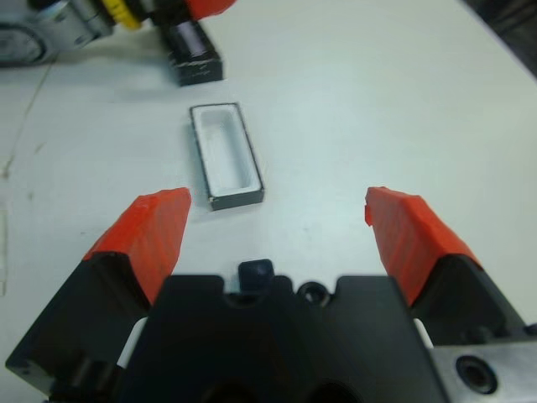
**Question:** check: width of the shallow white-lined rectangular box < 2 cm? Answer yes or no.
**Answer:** no

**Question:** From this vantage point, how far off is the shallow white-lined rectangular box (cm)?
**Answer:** 23.8

